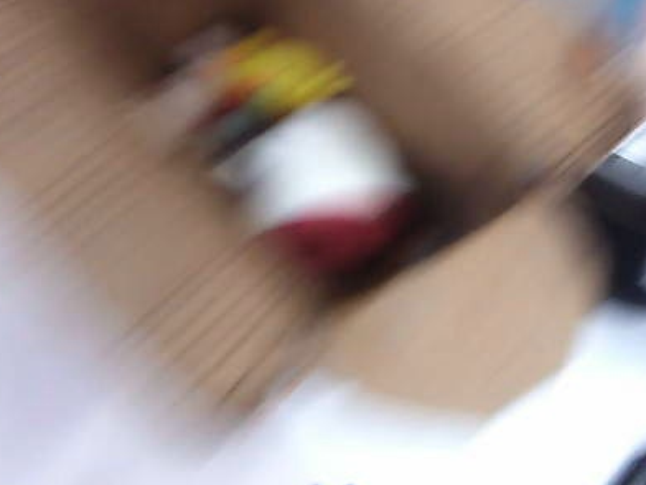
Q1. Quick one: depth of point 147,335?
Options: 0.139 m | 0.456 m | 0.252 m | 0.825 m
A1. 0.252 m

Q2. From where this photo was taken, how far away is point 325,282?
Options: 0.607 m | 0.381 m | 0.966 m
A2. 0.381 m

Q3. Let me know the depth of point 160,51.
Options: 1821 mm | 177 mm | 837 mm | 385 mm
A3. 385 mm

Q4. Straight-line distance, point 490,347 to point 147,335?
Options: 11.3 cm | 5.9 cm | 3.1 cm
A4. 11.3 cm

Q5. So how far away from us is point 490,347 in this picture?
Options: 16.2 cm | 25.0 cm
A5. 25.0 cm

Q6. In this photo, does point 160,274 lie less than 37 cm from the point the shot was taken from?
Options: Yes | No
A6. Yes

